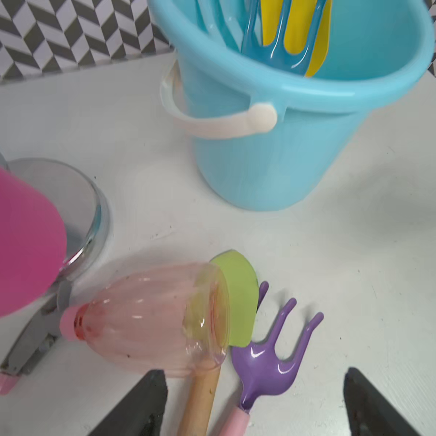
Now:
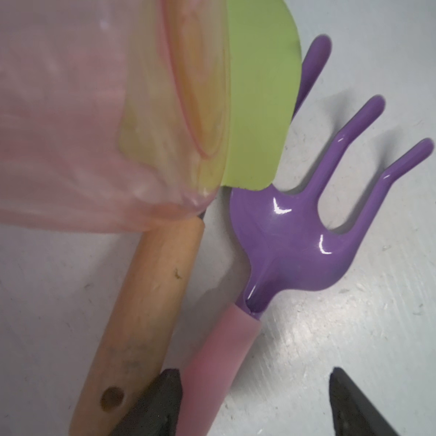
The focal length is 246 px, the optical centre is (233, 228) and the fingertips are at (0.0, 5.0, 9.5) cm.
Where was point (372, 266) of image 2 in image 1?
[309, 378]
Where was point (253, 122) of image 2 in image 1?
[238, 318]
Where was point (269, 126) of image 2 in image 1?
[246, 317]
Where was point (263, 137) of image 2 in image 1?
[243, 323]
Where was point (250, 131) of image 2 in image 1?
[237, 321]
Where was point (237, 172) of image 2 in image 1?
[234, 338]
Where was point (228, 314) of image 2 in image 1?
[233, 412]
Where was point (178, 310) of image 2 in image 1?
[210, 408]
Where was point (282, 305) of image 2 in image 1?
[260, 404]
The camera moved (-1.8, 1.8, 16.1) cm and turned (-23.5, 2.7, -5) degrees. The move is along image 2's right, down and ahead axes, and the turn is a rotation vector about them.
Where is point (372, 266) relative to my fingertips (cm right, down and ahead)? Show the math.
Same point in image 1: (309, 378)
Lens distortion: small
With the camera's turn undone = (309, 378) rotated by (23.5, -2.7, 5) degrees = (279, 266)
Disparity in x = 279 - 372 = -93 px
Pixels from centre = 279 - 233 = 46 px
Depth = (focal length * move right - pixels from centre * move ahead) / disparity = (246 * (-1.8) - 46 * 16.1) / (-93) = (-442.8 - 740.6) / (-93) = -1183.4 / (-93) = 12.7 cm
Right of the camera ≈ 7.1 cm
Down from the camera ≈ 1.8 cm
Offset = (right, down, depth) - fingertips = (7.1, 1.8, 12.7) - (0.0, 5.0, 9.5) = (7.1, -3.2, 3.2) cm
Would the fingertips close on that exact spot? no
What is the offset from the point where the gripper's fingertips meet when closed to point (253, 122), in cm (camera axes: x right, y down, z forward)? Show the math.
Same point in image 1: (238, 318)
Lens distortion: small, but non-square pixels can throw off triangulation
Estimated depth ≈ 10.1 cm
Right of the camera ≈ 0.8 cm
Down from the camera ≈ -4.1 cm
Offset = (right, down, depth) - fingertips = (0.8, -4.1, 10.1) - (0.0, 5.0, 9.5) = (0.8, -9.1, 0.6) cm
Would the fingertips close on that exact spot? no
